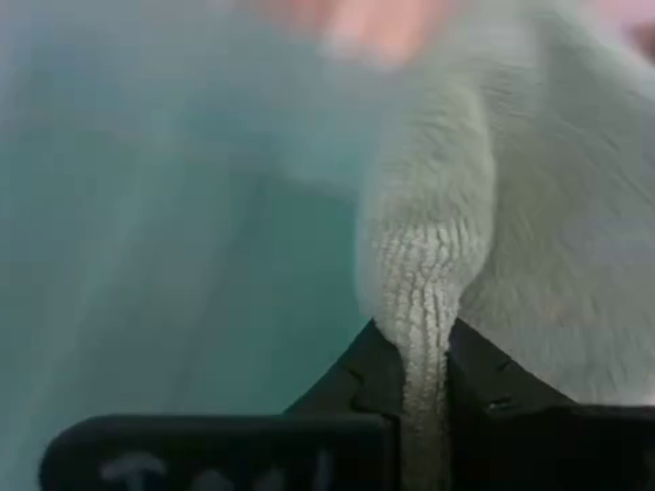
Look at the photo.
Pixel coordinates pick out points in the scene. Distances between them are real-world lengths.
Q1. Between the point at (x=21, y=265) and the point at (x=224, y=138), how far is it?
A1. The distance of the point at (x=224, y=138) from the point at (x=21, y=265) is about 68 mm.

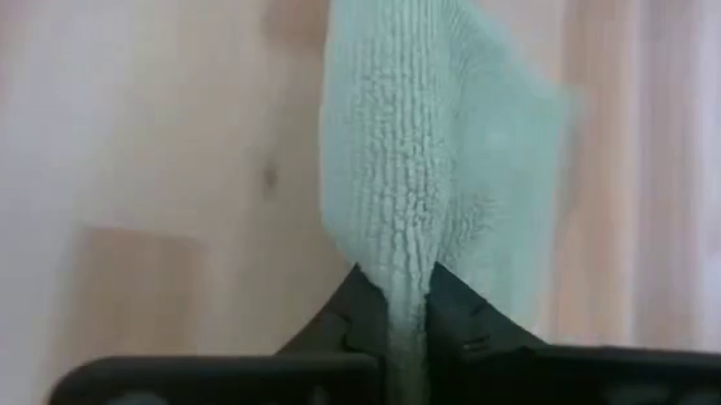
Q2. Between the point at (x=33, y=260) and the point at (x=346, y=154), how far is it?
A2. The distance of the point at (x=346, y=154) from the point at (x=33, y=260) is about 102 mm.

